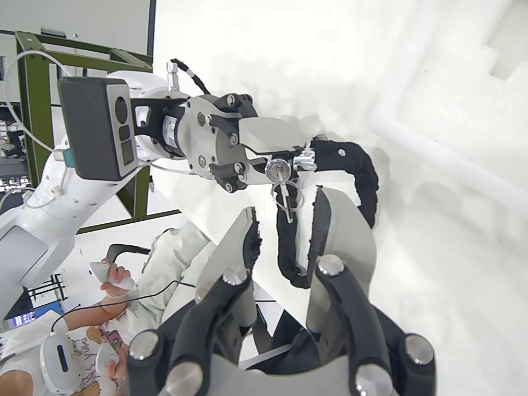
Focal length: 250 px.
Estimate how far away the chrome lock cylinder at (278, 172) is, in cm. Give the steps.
Real span ≈ 2.1 cm
Endpoints: (278, 158), (278, 184)
Apparent span = 184 − 158 = 26 px
Depth = focal length × real span ÷ apparent span = 250 × 2.1 ÷ 26 = 20.2 cm
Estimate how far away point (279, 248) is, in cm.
35.9
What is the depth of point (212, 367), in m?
0.06
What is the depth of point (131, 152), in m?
0.19
